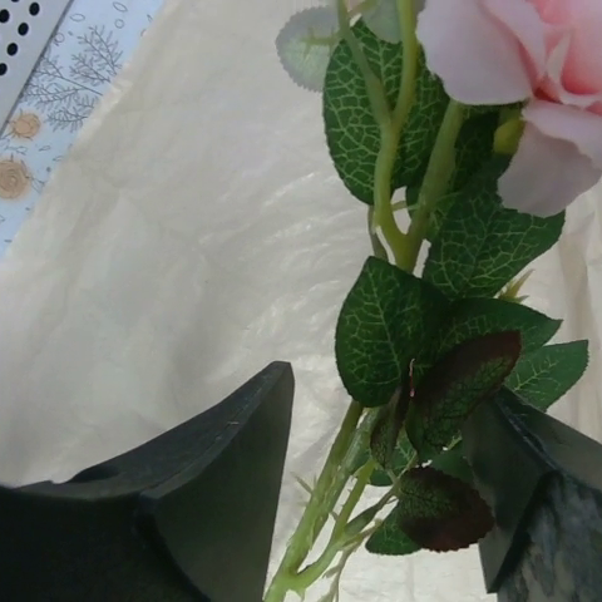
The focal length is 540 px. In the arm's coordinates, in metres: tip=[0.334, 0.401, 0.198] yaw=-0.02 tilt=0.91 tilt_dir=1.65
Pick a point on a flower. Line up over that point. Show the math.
Flower: pixel (5, 174)
Spot straight below the gripper: (374, 373)
Gap right in the image ≈ -0.287 m
Gap up in the image ≈ 0.119 m
Image right, in the arm's axes = (cos(yaw), sin(yaw)) = (cos(-0.02), sin(-0.02)) = (1.000, -0.020)
Image up, in the arm's axes = (-sin(yaw), cos(yaw)) = (0.020, 1.000)
Move = gap right × image right + gap up × image up = -0.287 × (1.000, -0.020) + 0.119 × (0.020, 1.000) = (-0.285, 0.125) m
New position = tip + move = (0.334, 0.401) + (-0.285, 0.125) = (0.049, 0.526) m
Distance to move = √((-0.285)² + 0.125²) = 0.311 m
Lined up already (within 0.02 m)? 0.311 ≥ 0.02, so no
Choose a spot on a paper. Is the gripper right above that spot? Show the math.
Paper: pixel (178, 269)
Spot straight below the gripper: (374, 373)
Gap right in the image ≈ -0.158 m
Gap up in the image ≈ 0.050 m
Image right, in the arm's axes = (cos(yaw), sin(yaw)) = (cos(-0.02), sin(-0.02)) = (1.000, -0.020)
Image up, in the arm's axes = (-sin(yaw), cos(yaw)) = (0.020, 1.000)
Move = gap right × image right + gap up × image up = -0.158 × (1.000, -0.020) + 0.050 × (0.020, 1.000) = (-0.157, 0.053) m
New position = tip + move = (0.334, 0.401) + (-0.157, 0.053) = (0.177, 0.454) m
Distance to move = √((-0.157)² + 0.053²) = 0.166 m
Lined up (within 0.02 m)? 0.166 ≥ 0.02, so no
